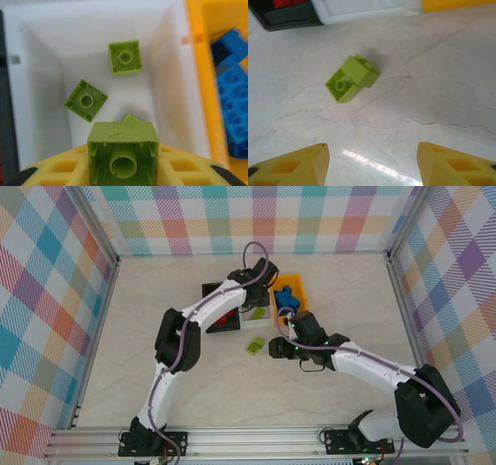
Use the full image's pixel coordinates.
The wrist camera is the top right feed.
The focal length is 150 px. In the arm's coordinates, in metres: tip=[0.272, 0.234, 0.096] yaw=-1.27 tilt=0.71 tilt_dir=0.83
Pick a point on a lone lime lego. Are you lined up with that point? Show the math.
Lone lime lego: pixel (350, 78)
Where the gripper would land, going straight down: (402, 134)
Offset right in the picture ≈ -0.048 m
Offset up in the picture ≈ 0.062 m
Picture right, in the arm's axes = (cos(yaw), sin(yaw)) = (cos(-1.27), sin(-1.27)) = (0.296, -0.955)
Picture up, in the arm's axes = (-sin(yaw), cos(yaw)) = (0.955, 0.296)
Move = offset right × picture right + offset up × picture up = -0.048 × (0.296, -0.955) + 0.062 × (0.955, 0.296) = (0.045, 0.064) m
Goal = tip + move = (0.272, 0.234) + (0.045, 0.064) = (0.317, 0.298) m
Distance to move = √(0.045² + 0.064²) = 0.078 m
Lined up (within 0.02 m)? 0.078 ≥ 0.02, so no
